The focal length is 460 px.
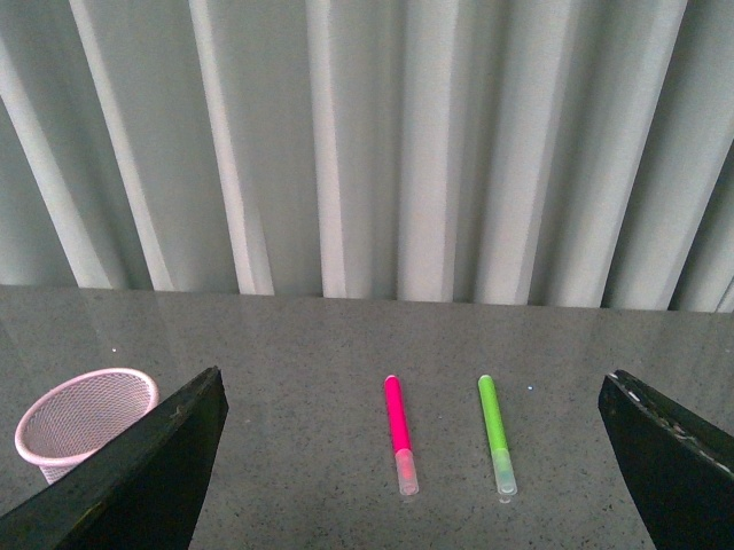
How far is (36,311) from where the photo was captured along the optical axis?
625 mm

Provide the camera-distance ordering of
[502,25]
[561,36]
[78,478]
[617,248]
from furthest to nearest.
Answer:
1. [617,248]
2. [502,25]
3. [561,36]
4. [78,478]

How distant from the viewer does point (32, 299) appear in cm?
65.1

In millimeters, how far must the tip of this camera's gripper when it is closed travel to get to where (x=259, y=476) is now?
347

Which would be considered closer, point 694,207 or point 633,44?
point 633,44

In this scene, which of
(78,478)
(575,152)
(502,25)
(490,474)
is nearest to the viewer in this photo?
(78,478)

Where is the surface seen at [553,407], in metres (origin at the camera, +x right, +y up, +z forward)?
(0.189, -0.130, 0.464)

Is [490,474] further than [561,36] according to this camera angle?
No

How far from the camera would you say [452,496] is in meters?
0.38

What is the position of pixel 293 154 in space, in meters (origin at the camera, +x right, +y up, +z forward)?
(-0.097, 0.164, 0.591)

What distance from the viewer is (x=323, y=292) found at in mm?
674

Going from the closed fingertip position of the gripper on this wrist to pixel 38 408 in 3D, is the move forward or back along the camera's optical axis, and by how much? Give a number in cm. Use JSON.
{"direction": "forward", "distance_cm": 23.1}

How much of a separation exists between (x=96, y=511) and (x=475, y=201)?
1.966 feet

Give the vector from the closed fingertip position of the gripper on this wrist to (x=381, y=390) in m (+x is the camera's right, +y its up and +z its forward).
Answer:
(0.007, -0.095, 0.388)

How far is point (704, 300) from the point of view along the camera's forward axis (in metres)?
0.61

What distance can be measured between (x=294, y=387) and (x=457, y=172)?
1.042ft

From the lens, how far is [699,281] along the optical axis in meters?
0.60

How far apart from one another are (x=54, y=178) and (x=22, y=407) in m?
0.29

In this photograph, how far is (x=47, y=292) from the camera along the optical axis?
66.6cm

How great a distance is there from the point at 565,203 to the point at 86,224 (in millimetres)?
651

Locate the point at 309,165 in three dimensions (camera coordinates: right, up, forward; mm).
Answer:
(-77, 151, 597)

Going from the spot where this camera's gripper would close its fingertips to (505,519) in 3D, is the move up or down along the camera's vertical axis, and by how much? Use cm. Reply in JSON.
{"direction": "down", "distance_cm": 16.7}

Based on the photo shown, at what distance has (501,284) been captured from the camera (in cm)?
63.6

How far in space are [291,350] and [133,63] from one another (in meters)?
0.38

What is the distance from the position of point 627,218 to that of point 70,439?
0.66 m

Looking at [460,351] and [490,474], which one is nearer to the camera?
[490,474]

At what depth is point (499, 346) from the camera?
0.56 meters
